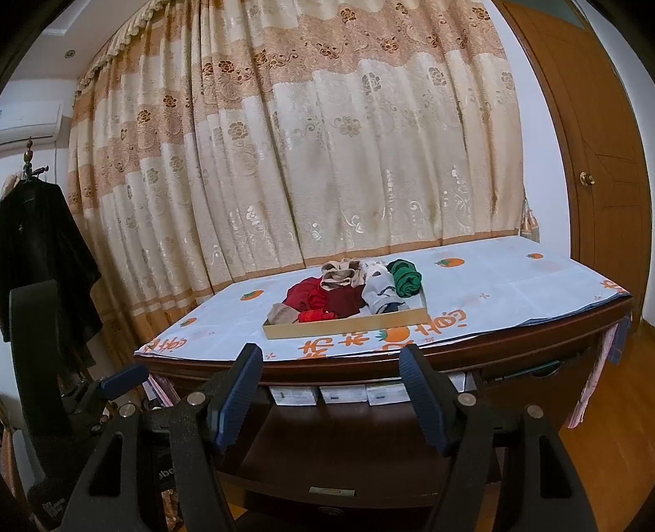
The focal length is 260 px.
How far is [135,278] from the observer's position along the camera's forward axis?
114.6 centimetres

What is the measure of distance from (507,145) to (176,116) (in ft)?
4.425

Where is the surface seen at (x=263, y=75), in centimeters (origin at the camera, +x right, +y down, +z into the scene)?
(-25.0, -74.4, 76.9)

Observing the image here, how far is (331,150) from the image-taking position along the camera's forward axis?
796 mm

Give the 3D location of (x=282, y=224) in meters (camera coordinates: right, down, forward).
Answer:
(-0.163, -0.153, 0.924)

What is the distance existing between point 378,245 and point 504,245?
1.440ft

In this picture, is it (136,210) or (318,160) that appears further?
(136,210)

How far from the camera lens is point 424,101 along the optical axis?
0.678 metres

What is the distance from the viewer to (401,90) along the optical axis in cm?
69.1

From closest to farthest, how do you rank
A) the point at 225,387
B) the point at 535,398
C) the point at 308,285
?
1. the point at 225,387
2. the point at 535,398
3. the point at 308,285

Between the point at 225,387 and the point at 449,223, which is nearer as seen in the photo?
the point at 225,387

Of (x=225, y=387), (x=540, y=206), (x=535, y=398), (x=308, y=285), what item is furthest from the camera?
(x=540, y=206)

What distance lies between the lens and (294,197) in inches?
34.75

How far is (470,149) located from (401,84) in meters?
0.317

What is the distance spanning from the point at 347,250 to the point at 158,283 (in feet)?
3.098

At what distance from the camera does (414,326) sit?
39.9 cm

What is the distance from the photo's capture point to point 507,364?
333 mm

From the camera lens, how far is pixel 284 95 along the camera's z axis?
761mm

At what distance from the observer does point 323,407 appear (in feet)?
1.494

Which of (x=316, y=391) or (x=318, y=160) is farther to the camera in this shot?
(x=318, y=160)

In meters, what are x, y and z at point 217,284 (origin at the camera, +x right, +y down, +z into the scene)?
(-0.485, 0.076, 1.058)

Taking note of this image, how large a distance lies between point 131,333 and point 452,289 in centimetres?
175.9

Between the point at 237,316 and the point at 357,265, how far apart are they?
13.91 inches
